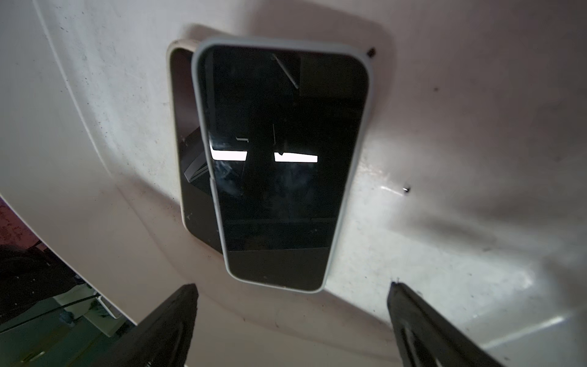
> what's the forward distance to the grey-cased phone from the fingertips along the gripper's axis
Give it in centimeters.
3.4
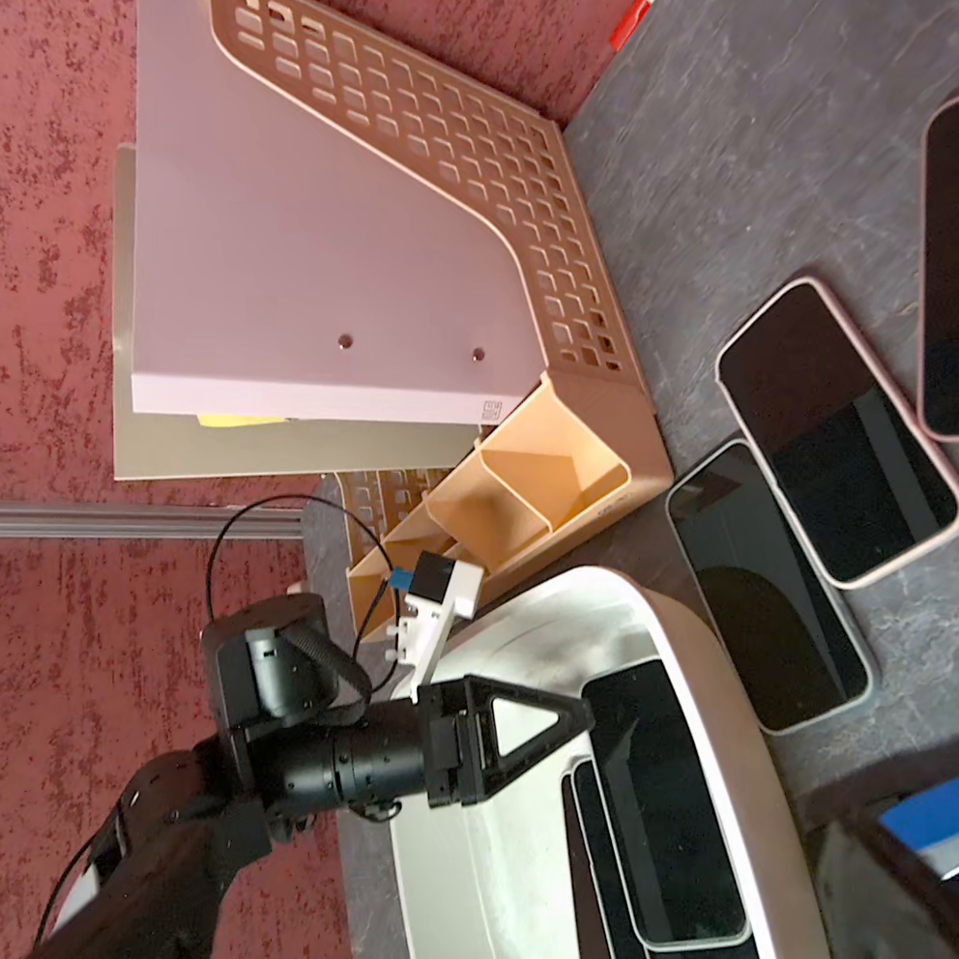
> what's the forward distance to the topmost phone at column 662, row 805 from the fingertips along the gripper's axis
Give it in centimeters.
20.9
